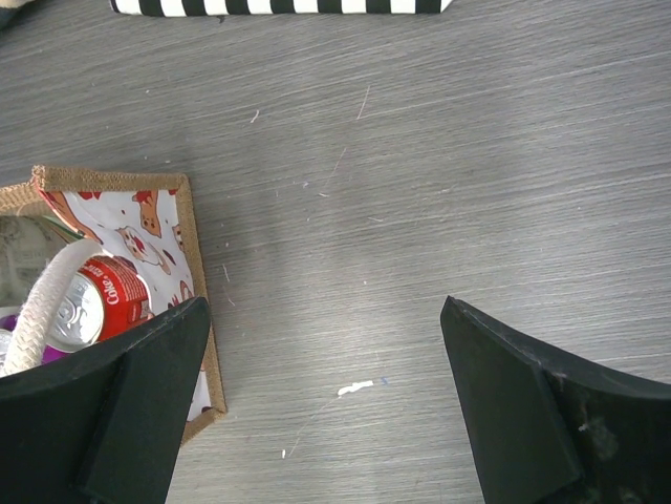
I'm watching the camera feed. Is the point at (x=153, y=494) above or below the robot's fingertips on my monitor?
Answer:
Below
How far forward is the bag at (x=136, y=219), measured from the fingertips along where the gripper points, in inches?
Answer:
4.8 in
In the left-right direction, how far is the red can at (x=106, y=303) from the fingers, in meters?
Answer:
Left by 0.139 m
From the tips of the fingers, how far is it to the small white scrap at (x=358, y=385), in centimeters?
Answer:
22.8 cm
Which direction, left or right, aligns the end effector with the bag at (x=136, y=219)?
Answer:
Left
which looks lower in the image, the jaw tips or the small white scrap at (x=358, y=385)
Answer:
The small white scrap at (x=358, y=385)
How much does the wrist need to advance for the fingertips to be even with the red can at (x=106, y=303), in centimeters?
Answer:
6.1 cm
